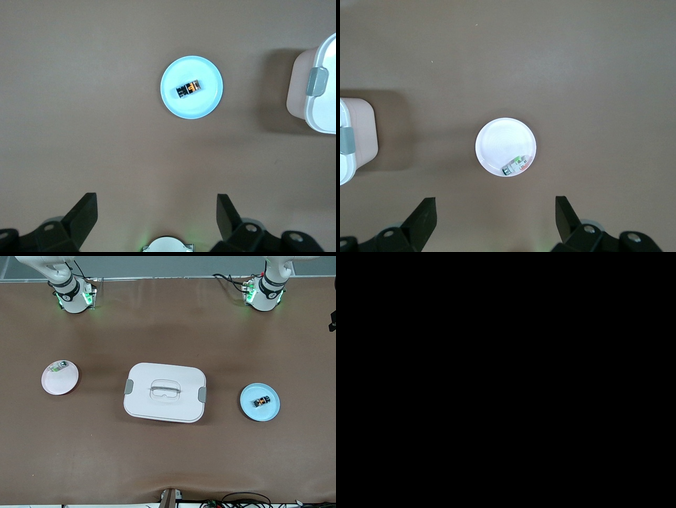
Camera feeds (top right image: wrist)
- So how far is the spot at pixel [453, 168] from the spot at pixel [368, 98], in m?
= 0.336
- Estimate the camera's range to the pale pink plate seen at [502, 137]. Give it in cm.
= 62.5
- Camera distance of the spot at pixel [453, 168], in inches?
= 25.4
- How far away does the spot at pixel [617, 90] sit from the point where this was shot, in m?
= 0.595
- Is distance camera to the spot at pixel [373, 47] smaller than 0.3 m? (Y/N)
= N
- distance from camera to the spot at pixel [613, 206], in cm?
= 65.7
